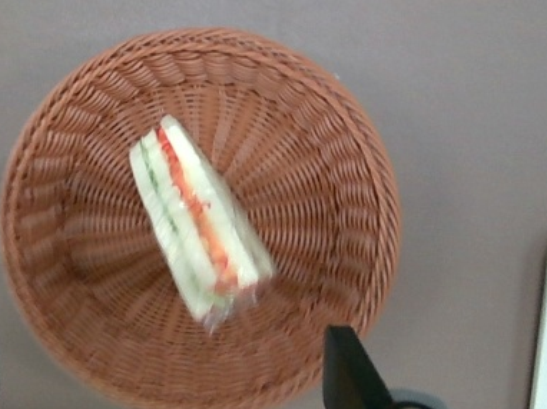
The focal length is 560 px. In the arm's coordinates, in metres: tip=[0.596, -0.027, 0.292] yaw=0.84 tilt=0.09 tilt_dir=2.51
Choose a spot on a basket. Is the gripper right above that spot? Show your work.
Basket: pixel (295, 148)
Where the gripper would land: (188, 211)
Error right in the picture ≈ 0.083 m
Error up in the picture ≈ 0.035 m
Picture right, in the arm's axes = (cos(yaw), sin(yaw)) = (cos(0.84), sin(0.84)) = (0.667, 0.745)
Picture up, in the arm's axes = (-sin(yaw), cos(yaw)) = (-0.745, 0.667)
Move = error right × picture right + error up × picture up = 0.083 × (0.667, 0.745) + 0.035 × (-0.745, 0.667) = (0.029, 0.085) m
Goal = tip + move = (0.596, -0.027) + (0.029, 0.085) = (0.625, 0.058) m
Distance to move = √(0.029² + 0.085²) = 0.090 m
Lined up (within 0.02 m)? 0.090 ≥ 0.02, so no
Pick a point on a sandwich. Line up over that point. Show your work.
Sandwich: pixel (219, 262)
Where the gripper would land: (188, 211)
Error right in the picture ≈ 0.020 m
Error up in the picture ≈ -0.028 m
Picture right, in the arm's axes = (cos(yaw), sin(yaw)) = (cos(0.84), sin(0.84)) = (0.667, 0.745)
Picture up, in the arm's axes = (-sin(yaw), cos(yaw)) = (-0.745, 0.667)
Move = error right × picture right + error up × picture up = 0.020 × (0.667, 0.745) + (-0.028) × (-0.745, 0.667) = (0.034, -0.004) m
Goal = tip + move = (0.596, -0.027) + (0.034, -0.004) = (0.630, -0.031) m
Distance to move = √(0.034² + (-0.004)²) = 0.034 m
Lined up before moving (within 0.02 m)? 0.034 ≥ 0.02, so no
